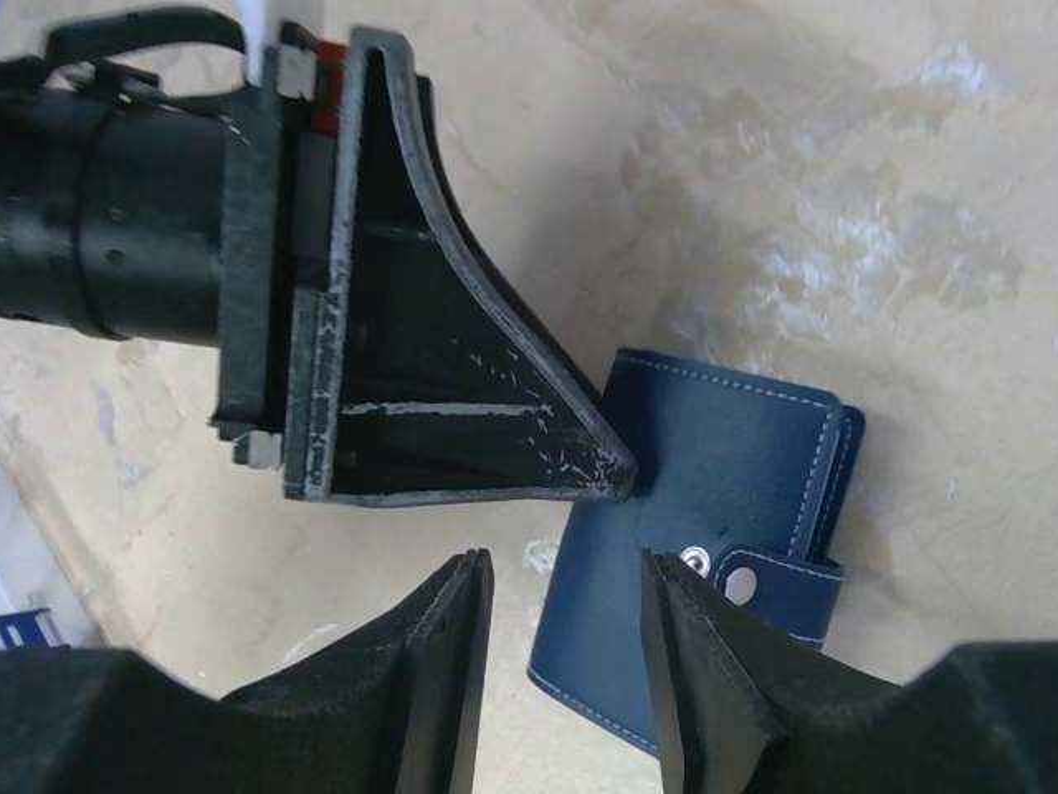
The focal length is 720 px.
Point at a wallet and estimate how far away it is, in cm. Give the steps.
Position in the image: (744, 439)
Opposite edges: (567, 525), (835, 598)
Span in the image = √((835 − 567)² + (598 − 525)²) = 278 px
Physical span ≈ 7.7 cm
Depth = focal length × physical span / span in the image = 720 × 7.7 / 278 = 19.9 cm
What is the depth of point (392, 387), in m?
0.17
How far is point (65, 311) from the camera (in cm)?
16.2
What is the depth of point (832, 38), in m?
0.21
